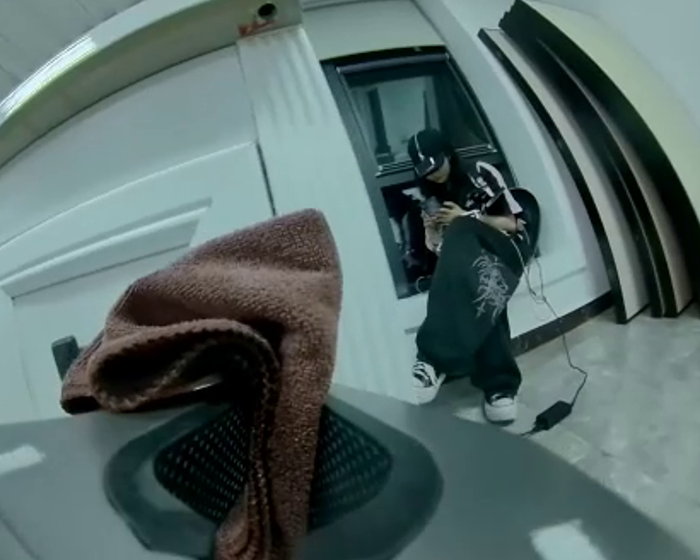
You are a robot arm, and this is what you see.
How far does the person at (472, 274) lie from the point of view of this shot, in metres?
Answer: Its depth is about 0.764 metres.
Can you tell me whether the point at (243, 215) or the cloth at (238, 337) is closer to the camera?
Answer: Should be the cloth at (238, 337).
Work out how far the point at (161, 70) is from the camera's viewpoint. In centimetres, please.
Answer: Somewhere near 12.1 centimetres.
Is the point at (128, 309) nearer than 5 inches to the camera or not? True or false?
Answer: true
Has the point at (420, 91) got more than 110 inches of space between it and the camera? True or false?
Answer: false
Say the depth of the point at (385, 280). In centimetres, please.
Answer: It's roughly 13.5 centimetres from the lens.
